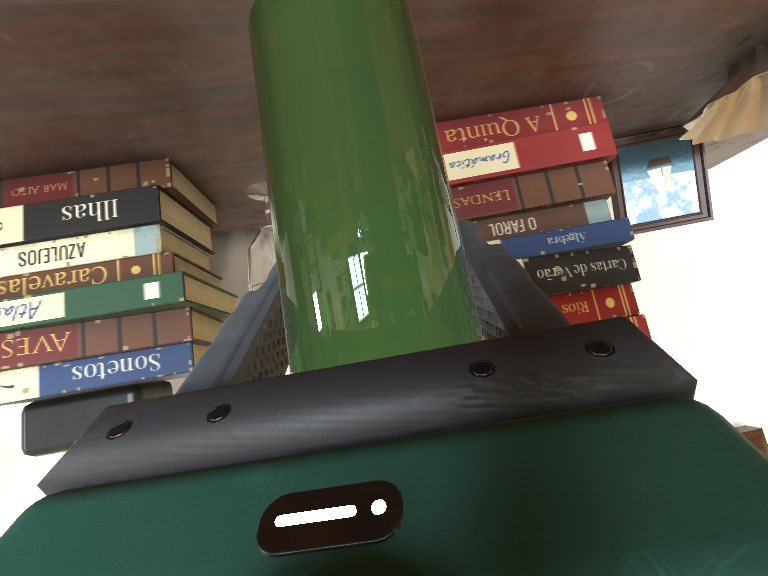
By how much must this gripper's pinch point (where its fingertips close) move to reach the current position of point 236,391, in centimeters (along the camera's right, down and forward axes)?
(-2.7, 3.5, -10.8)

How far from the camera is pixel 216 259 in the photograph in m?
0.686

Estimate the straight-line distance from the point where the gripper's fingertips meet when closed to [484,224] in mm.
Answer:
293

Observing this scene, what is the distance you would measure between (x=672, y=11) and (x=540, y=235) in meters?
0.230

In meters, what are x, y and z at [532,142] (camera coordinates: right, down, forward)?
(0.173, -0.170, 0.439)

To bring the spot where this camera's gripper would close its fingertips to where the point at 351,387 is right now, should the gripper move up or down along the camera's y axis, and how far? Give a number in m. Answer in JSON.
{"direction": "down", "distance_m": 0.032}

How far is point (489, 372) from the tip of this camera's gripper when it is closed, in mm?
124

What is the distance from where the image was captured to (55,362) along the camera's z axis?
15.15 inches

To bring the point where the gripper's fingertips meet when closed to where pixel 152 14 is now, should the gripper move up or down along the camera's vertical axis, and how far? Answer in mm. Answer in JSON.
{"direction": "up", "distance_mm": 181}

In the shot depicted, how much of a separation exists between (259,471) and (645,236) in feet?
3.006

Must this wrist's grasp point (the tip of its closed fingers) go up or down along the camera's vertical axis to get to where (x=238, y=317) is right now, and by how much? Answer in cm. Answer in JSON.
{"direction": "down", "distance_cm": 2.4}

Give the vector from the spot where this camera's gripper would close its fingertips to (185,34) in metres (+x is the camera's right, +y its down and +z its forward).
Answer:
(-0.148, -0.180, 0.102)

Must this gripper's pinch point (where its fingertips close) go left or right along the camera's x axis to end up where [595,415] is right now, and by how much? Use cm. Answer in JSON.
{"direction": "right", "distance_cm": 3.4}

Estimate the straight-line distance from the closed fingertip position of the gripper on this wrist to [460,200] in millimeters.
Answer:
286

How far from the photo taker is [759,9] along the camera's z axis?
366 mm

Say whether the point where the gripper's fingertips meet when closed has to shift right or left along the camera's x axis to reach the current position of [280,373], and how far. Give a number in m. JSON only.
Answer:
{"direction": "left", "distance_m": 0.033}

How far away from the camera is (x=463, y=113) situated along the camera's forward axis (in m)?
0.449

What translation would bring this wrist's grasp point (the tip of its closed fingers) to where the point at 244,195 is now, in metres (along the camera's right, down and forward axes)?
(-0.202, -0.123, 0.369)

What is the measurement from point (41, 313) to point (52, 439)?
13.7cm

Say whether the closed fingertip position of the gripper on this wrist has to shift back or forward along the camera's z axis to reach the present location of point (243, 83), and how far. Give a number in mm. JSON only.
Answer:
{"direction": "forward", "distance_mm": 159}
